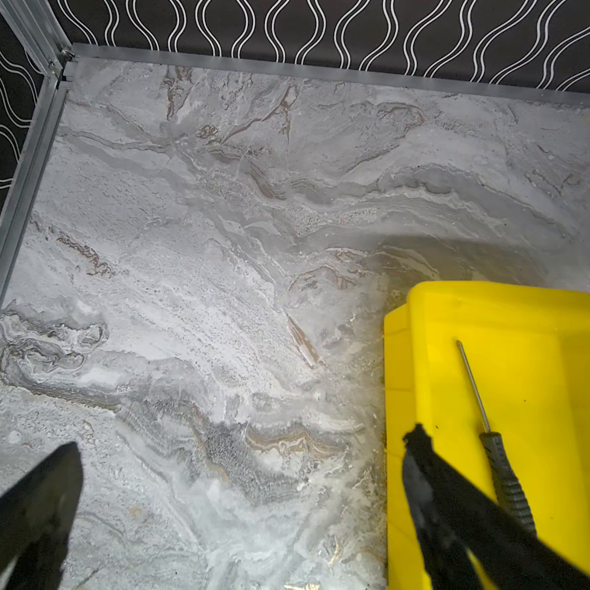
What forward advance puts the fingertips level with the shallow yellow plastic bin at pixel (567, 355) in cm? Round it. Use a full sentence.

The forward offset of the shallow yellow plastic bin at pixel (567, 355) from the gripper's fingertips along the tool axis is 18 centimeters.

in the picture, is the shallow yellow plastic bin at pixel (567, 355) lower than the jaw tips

No.

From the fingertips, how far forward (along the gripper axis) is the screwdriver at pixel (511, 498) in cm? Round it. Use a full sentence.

The forward offset of the screwdriver at pixel (511, 498) from the gripper's fingertips along the tool axis is 10 centimeters.

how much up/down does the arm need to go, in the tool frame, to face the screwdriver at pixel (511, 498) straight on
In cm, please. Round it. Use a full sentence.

To bring the jaws onto the screwdriver at pixel (511, 498) vertically in the wrist view, the gripper should travel 18 centimeters down.

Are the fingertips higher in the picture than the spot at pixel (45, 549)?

Yes.

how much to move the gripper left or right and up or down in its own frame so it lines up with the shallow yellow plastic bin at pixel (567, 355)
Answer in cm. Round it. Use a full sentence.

The alignment correction needed for the shallow yellow plastic bin at pixel (567, 355) in the gripper's frame is 29 centimeters to the right and 11 centimeters down.

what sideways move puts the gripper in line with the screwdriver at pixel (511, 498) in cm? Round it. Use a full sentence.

Seen from the wrist camera, the screwdriver at pixel (511, 498) is offset from the fingertips by 21 centimeters to the right.

